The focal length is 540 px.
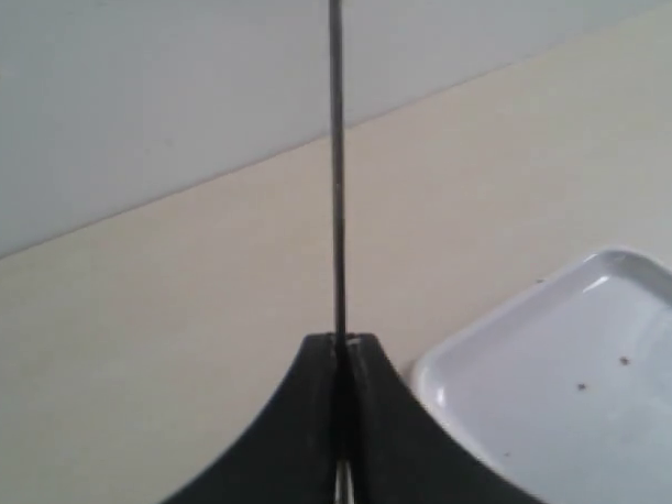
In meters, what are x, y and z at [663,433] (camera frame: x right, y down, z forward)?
(0.164, 0.090, 0.277)

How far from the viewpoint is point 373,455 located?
0.073 metres

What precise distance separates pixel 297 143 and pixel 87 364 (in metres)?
0.230

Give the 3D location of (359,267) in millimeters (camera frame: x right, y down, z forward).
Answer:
(15, 10, 353)

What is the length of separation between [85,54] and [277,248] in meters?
0.162

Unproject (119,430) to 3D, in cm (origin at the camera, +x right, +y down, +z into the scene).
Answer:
(-11.0, 9.1, 28.1)

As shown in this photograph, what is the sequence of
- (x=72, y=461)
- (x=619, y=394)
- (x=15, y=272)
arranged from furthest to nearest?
(x=15, y=272) > (x=619, y=394) > (x=72, y=461)

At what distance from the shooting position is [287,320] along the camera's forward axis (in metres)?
0.326

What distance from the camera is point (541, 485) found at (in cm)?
26.1

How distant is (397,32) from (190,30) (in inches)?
6.73

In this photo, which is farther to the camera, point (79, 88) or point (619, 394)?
point (79, 88)

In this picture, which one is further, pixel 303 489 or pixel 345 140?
pixel 345 140

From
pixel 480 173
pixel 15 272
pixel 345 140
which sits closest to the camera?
pixel 15 272

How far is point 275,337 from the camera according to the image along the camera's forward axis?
318 millimetres

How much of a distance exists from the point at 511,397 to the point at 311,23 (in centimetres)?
27.7

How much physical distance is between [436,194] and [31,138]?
0.882ft

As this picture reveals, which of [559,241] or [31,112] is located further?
[559,241]

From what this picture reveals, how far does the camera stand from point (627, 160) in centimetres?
42.5

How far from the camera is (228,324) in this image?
325mm

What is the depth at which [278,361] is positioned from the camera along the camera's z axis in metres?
0.307

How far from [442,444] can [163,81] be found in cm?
32.6

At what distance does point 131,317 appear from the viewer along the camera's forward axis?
0.329m

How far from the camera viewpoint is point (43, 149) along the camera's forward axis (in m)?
0.332
